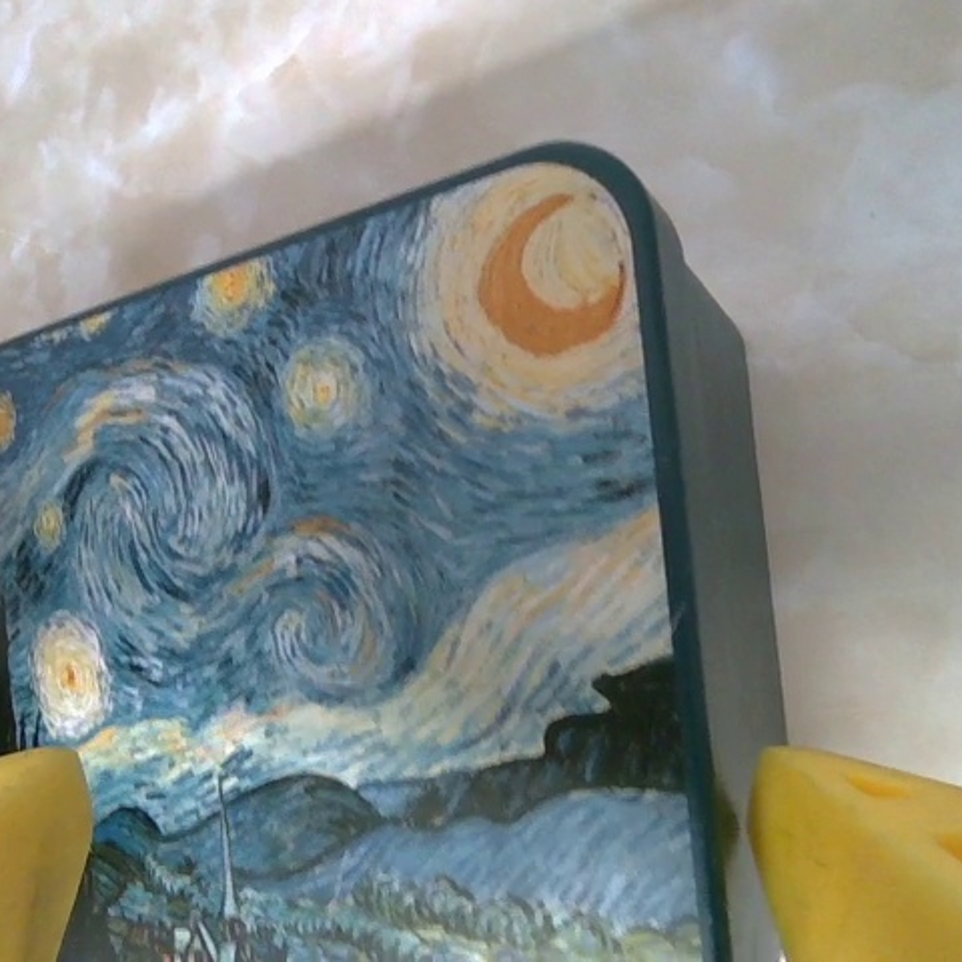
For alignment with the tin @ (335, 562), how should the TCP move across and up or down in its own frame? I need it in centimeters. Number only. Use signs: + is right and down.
-1.2, -1.3
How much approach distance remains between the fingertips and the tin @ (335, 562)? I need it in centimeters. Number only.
2.9
